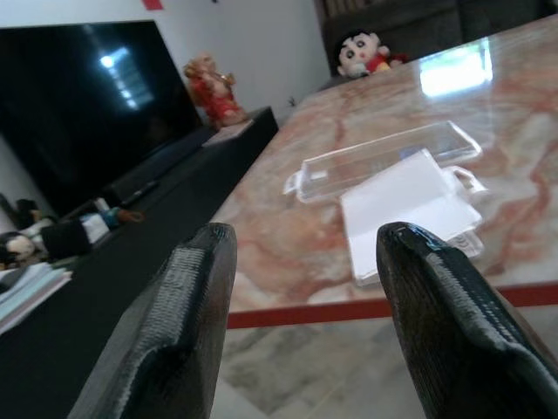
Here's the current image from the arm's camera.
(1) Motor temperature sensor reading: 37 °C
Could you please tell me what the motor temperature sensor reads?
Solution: It reads 37 °C.
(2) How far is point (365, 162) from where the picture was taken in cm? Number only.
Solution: 44.0
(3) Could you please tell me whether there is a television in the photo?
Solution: Yes, there is a television on the left side.
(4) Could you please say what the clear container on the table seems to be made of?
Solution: It seems to be made of transparent plastic.
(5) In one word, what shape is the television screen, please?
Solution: Rectangular
